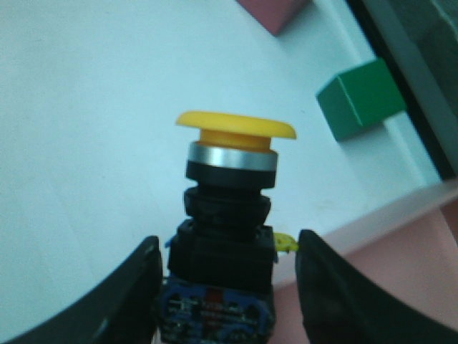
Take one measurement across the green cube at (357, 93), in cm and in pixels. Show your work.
Actual span ≈ 5.1 cm
Opposite edges: (347, 71), (372, 125)
Apparent span = √((372 − 347)² + (125 − 71)²) = 60 px
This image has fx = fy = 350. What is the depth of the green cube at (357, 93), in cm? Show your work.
Distance = focal length × actual span / apparent span = 350 × 5.1 / 60 = 29.7 cm
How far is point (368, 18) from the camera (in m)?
0.353
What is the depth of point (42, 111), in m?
0.312
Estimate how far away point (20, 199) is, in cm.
29.8
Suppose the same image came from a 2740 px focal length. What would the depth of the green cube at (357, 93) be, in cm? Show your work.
Distance = focal length × actual span / apparent span = 2740 × 5.1 / 60 = 232.9 cm
